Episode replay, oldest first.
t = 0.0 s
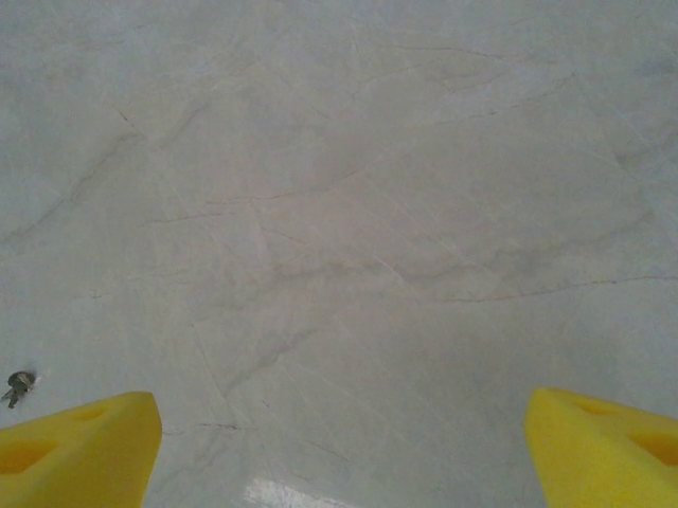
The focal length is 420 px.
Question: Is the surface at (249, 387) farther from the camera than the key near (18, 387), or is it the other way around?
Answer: key near (18, 387)

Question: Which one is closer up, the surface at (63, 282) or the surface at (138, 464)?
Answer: surface at (138, 464)

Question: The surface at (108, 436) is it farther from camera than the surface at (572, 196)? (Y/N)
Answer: N.

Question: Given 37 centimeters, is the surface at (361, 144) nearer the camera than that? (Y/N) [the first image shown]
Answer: Y.

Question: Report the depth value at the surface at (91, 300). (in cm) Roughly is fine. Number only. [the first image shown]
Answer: 26

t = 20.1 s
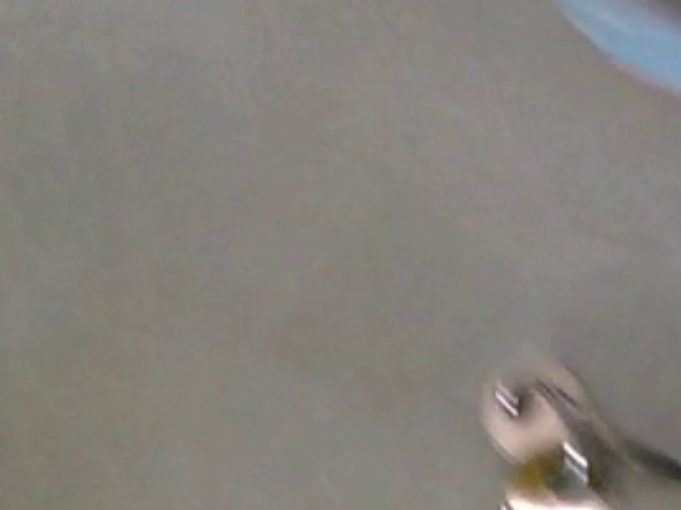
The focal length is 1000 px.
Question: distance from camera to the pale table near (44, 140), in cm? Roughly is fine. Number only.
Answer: 17

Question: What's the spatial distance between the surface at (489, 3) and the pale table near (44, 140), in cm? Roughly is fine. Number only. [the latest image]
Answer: 8

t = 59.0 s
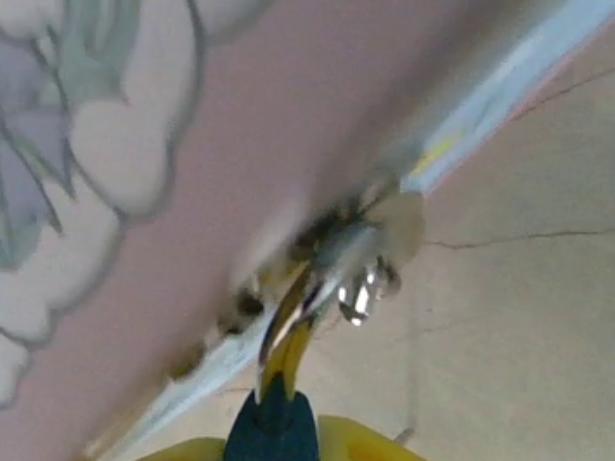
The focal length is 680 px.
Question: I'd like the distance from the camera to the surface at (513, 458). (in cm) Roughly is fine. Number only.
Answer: 13

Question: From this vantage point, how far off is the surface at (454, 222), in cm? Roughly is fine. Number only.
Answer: 12

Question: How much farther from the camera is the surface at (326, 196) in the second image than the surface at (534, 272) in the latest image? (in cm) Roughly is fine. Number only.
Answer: 3

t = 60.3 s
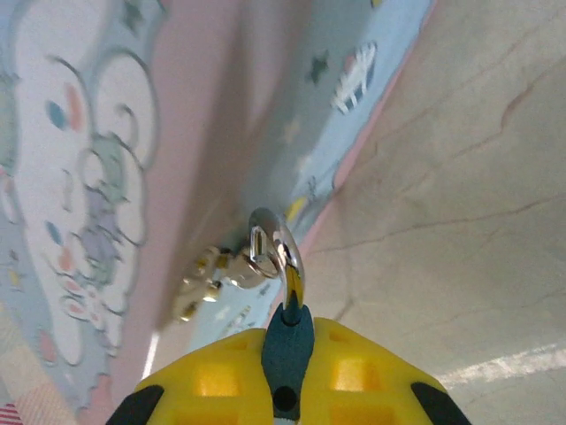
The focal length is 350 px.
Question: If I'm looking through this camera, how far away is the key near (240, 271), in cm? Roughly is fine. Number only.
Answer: 10

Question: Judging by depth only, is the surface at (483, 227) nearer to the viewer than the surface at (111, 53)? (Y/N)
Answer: N.

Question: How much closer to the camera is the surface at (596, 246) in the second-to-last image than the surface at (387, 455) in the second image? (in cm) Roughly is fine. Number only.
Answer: 3

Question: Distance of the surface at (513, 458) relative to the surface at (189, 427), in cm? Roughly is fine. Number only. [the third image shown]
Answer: 8

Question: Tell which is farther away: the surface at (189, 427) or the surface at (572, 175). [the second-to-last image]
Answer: surface at (189, 427)

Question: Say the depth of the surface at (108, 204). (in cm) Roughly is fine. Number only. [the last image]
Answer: 8

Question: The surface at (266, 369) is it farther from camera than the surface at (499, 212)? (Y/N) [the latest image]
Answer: N.

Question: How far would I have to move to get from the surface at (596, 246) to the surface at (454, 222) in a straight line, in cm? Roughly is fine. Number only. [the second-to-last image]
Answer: 2

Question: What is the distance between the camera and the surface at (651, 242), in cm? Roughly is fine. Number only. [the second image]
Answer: 12

